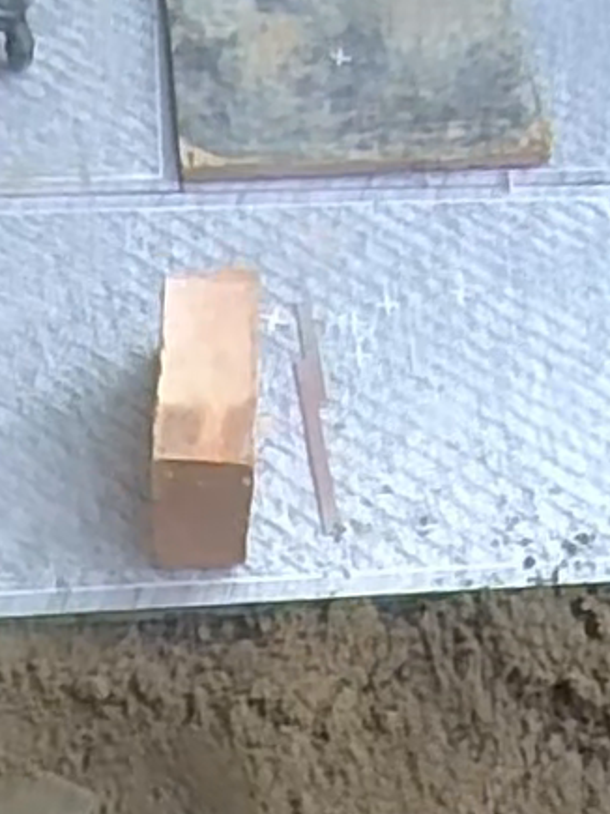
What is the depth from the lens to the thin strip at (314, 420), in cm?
74.4
